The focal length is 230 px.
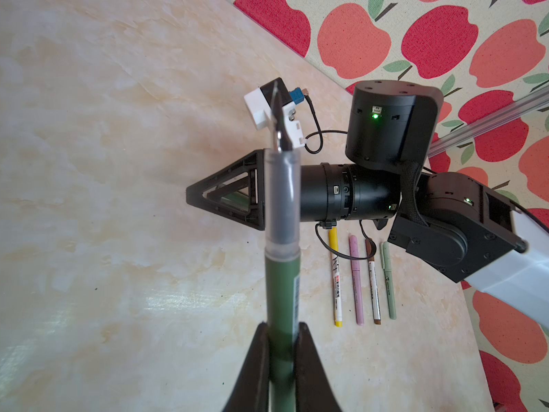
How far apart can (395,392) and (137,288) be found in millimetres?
423

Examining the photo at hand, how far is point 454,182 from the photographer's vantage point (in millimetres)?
205

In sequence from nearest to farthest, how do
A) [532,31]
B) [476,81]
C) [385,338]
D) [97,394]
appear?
[97,394], [385,338], [532,31], [476,81]

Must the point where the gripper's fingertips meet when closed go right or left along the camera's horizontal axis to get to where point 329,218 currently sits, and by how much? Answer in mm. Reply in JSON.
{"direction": "right", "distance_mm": 53}

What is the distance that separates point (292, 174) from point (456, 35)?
712 millimetres

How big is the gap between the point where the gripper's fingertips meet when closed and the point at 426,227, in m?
0.151

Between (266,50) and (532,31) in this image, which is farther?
(532,31)

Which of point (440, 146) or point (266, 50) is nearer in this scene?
point (266, 50)

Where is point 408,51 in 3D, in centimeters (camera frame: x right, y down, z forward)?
(32.9, -35.4, 54.6)

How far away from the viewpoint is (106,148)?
243 millimetres

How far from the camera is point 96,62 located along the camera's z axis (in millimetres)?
262

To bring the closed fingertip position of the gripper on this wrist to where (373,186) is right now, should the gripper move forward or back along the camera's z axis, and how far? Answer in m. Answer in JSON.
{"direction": "forward", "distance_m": 0.121}

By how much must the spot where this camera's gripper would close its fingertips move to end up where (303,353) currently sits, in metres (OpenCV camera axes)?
(0.007, -0.005, -0.020)

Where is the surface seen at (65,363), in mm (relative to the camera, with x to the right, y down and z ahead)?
(-162, 114, 186)

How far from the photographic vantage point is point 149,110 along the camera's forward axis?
28.0 cm

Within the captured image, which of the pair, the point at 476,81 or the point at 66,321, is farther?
the point at 476,81

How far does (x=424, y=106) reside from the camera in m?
0.165

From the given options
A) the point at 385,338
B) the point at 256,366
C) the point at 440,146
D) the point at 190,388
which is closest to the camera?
the point at 256,366

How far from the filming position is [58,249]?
0.202m

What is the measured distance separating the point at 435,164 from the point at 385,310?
26.21 inches

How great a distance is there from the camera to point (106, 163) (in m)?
0.240

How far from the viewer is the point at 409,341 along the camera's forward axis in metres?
0.441

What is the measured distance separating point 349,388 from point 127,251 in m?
0.335

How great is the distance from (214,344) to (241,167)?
0.177 m

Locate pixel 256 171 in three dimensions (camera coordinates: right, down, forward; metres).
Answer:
(-0.016, -0.029, 0.208)

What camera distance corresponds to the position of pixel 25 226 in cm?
19.5

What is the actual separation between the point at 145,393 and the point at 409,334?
17.81 inches
